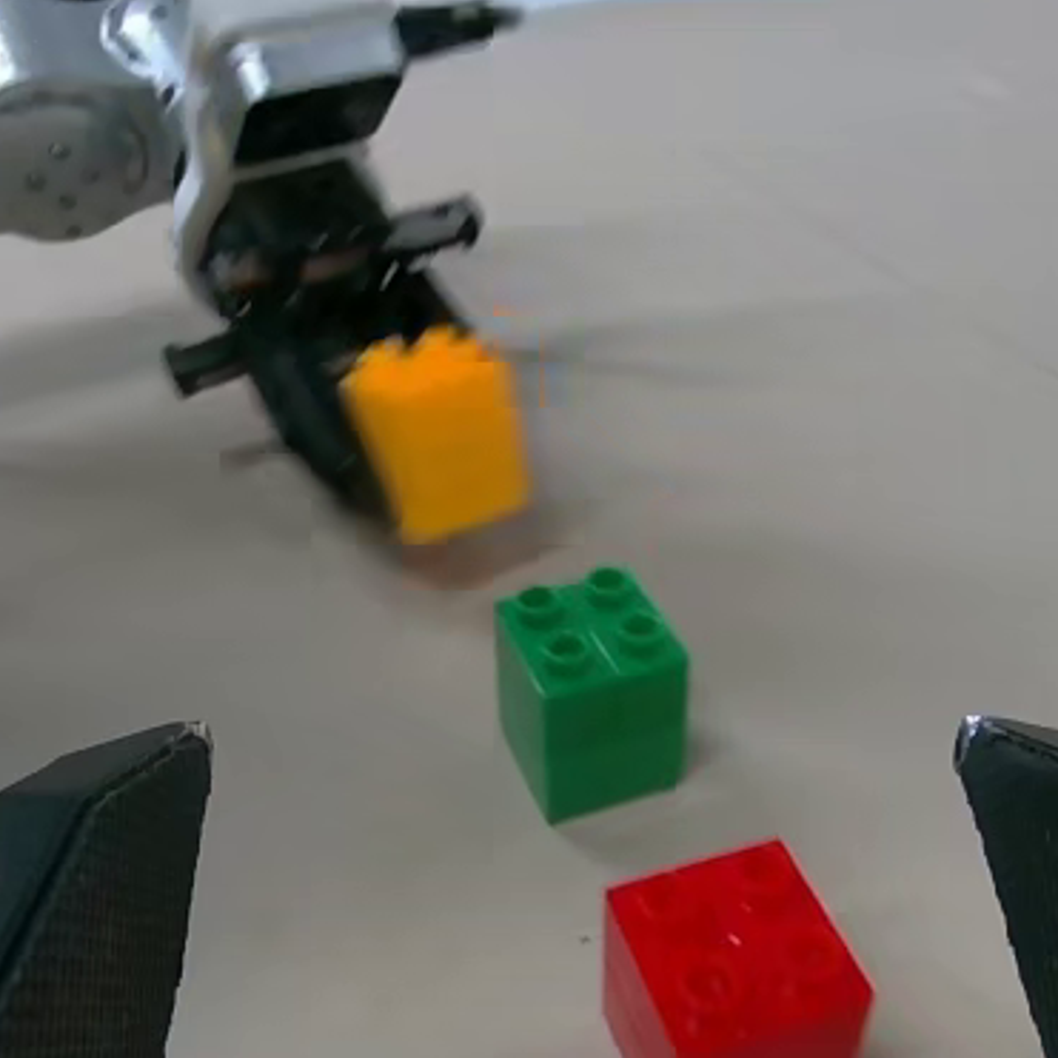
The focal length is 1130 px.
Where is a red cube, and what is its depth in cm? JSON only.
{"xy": [737, 999], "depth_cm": 15.3}
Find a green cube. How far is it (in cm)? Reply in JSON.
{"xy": [591, 657], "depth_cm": 20.9}
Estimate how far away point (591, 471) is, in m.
0.32
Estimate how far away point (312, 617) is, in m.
0.28
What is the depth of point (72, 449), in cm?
35.3
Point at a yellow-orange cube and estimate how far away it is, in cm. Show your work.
Location: (432, 406)
Edges: (413, 346), (480, 525)
Span in pixels = √((480 − 413)² + (525 − 346)²) = 191 px
Actual span ≈ 4.5 cm
Distance = focal length × actual span / span in pixels = 1130 × 4.5 / 191 = 26.6 cm
